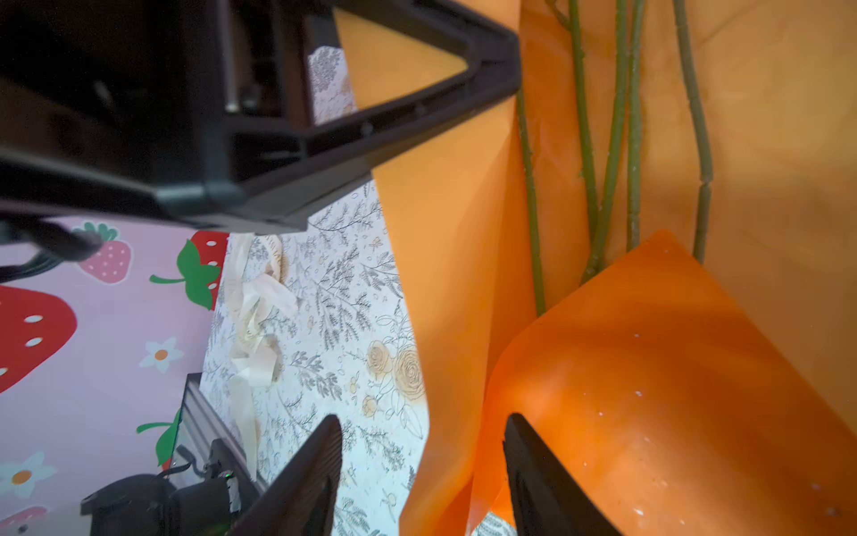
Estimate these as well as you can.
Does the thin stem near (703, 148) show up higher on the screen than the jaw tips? yes
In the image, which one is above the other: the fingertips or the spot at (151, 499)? the fingertips
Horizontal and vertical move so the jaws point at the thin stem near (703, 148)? right: 13.4 centimeters; up: 6.9 centimeters
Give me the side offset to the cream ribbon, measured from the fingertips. left: 24.0 centimeters
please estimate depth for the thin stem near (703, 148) ~14.1 centimeters
